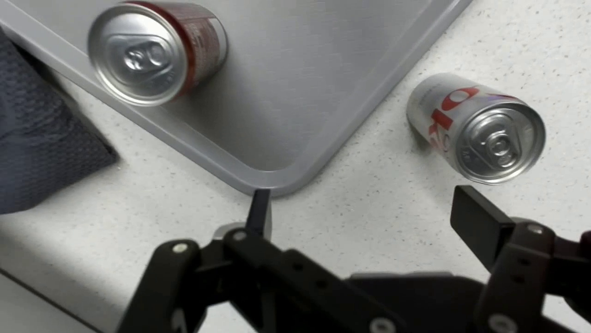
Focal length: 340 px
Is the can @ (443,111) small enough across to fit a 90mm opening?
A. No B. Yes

B

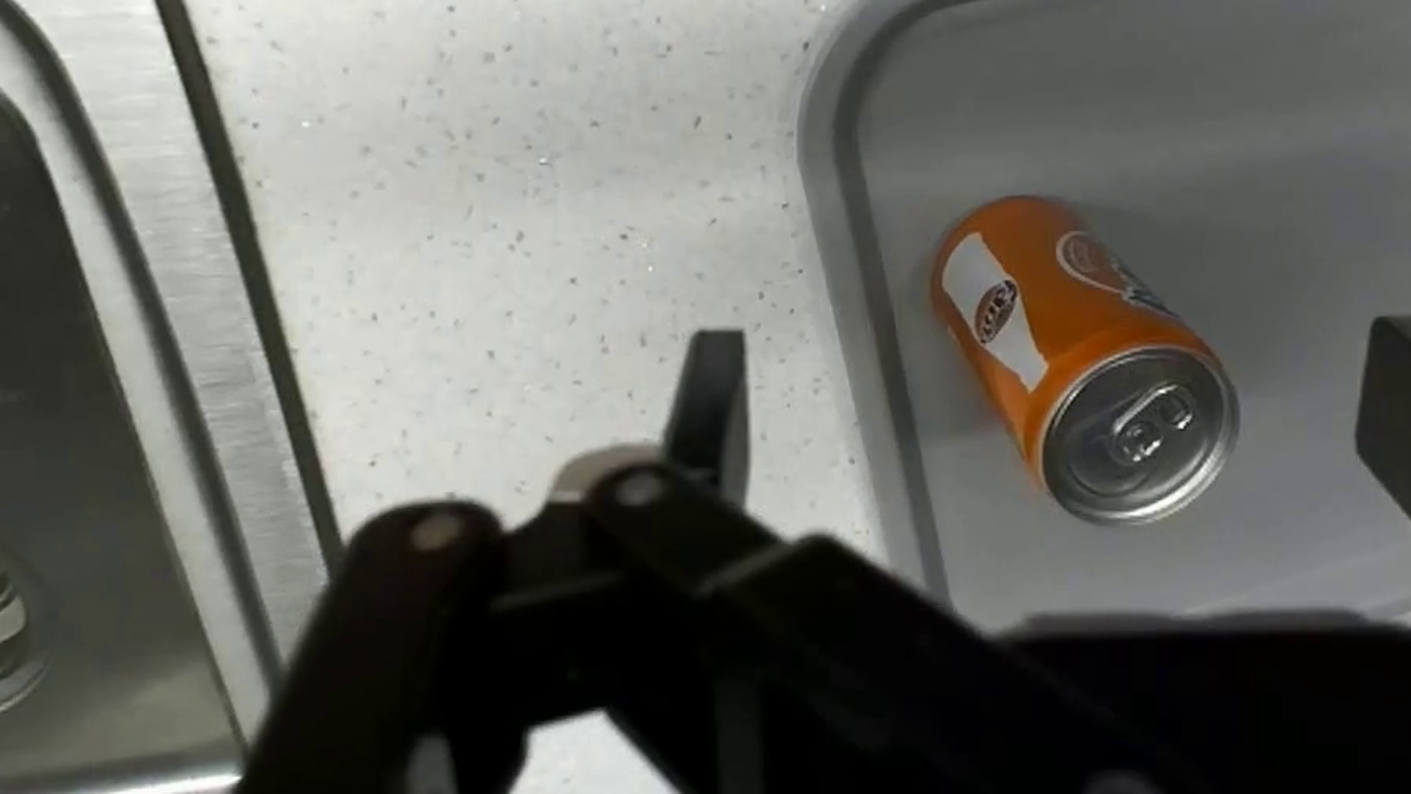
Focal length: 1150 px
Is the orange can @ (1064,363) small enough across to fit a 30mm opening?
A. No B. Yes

A

